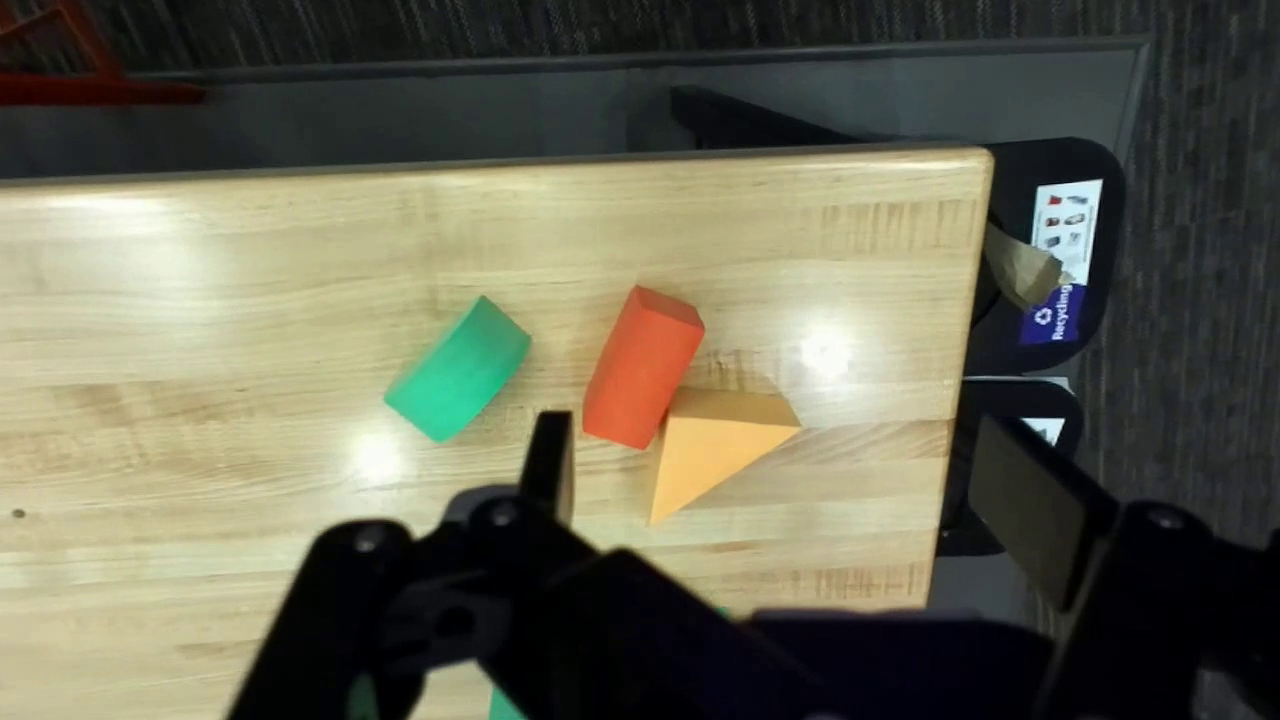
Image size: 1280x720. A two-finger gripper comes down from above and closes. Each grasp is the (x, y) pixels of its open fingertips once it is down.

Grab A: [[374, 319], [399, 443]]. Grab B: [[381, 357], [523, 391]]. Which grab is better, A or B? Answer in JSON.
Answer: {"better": "B", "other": "slips"}

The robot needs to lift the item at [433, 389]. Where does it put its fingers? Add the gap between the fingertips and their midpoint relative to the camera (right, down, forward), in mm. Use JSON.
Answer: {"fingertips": [[410, 335], [493, 412]], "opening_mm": 59, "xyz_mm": [-99, 7, 387]}

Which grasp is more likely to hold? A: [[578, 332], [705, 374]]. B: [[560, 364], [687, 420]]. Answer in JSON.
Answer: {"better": "A", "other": "blocked"}

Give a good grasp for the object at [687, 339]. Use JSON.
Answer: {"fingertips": [[579, 348], [697, 370]]}

